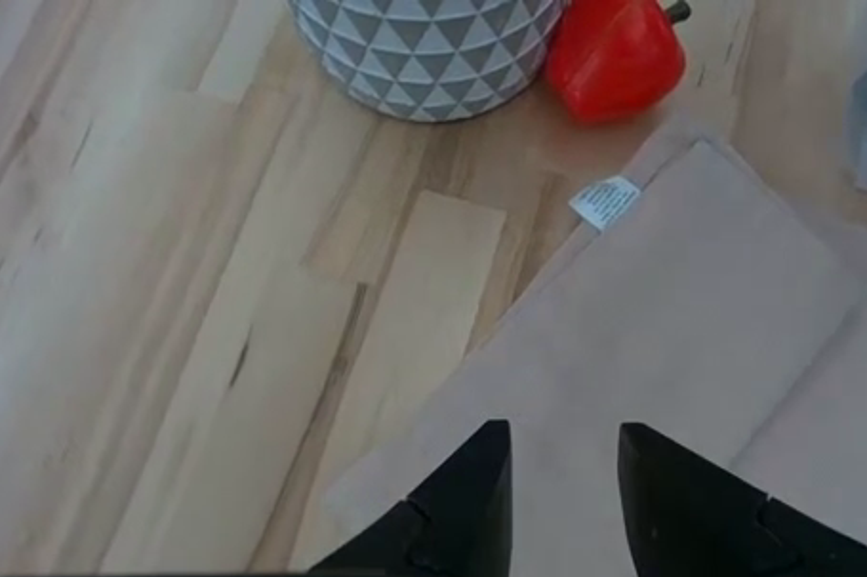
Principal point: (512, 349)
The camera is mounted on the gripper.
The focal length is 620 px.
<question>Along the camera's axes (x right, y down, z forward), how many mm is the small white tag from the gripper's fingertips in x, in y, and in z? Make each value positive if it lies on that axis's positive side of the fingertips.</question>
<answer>(33, -86, 167)</answer>
